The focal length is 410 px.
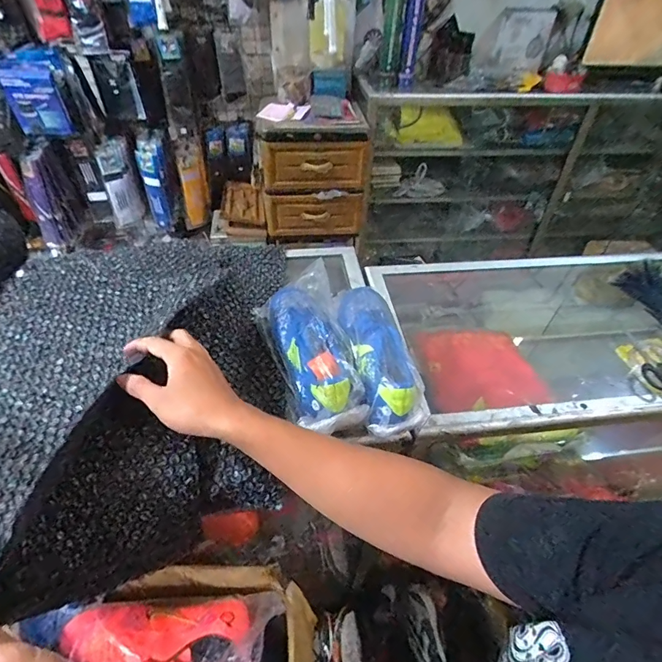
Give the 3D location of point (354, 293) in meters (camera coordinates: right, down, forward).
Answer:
(0.038, -0.060, 0.676)

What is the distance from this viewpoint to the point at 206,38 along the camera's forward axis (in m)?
1.640

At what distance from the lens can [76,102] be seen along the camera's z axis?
169.6 cm

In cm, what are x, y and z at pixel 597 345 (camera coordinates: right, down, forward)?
(67.0, 3.6, 103.9)

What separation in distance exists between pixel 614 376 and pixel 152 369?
1.121m

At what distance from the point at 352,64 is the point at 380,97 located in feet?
0.818

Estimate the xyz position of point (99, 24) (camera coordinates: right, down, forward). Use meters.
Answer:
(-0.836, -1.106, 1.498)

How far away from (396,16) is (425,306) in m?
1.283

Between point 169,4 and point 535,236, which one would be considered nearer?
point 169,4

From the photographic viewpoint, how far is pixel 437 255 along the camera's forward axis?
264.3 cm

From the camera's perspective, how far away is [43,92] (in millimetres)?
1537

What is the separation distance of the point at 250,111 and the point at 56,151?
0.858m

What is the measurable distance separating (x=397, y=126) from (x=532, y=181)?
101.9 centimetres

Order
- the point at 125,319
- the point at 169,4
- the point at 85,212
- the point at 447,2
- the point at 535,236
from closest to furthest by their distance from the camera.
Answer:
the point at 125,319 → the point at 169,4 → the point at 447,2 → the point at 85,212 → the point at 535,236

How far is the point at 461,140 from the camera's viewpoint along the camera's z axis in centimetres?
182.8

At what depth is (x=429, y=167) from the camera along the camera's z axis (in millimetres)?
1931

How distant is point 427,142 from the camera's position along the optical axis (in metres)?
1.798

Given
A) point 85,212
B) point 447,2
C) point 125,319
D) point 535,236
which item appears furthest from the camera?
point 535,236

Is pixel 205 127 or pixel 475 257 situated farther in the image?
pixel 475 257

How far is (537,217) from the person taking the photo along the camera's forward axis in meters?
2.365

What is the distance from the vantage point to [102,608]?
0.602m

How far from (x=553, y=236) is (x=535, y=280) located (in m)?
0.288

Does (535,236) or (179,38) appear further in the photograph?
(535,236)
